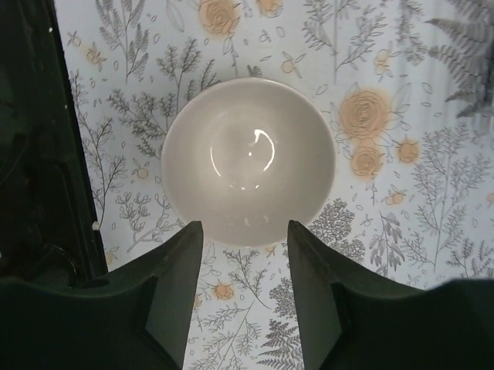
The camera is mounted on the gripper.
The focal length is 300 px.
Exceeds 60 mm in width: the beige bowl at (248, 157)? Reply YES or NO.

YES

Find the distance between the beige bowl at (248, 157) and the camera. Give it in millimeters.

261

